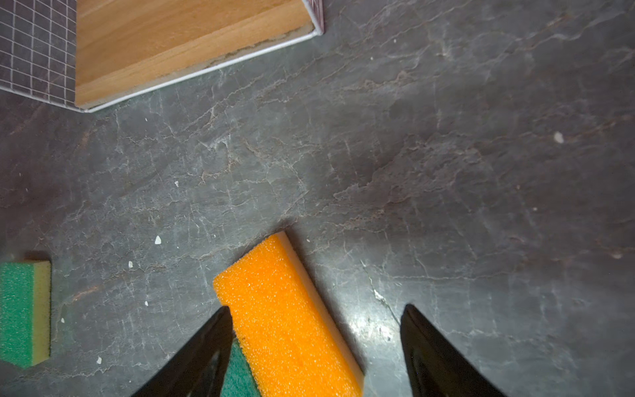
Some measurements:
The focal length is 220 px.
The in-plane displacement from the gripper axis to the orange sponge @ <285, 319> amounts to 2 centimetres left and 6 centimetres down.
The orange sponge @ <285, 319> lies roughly 7 centimetres from the fingertips.
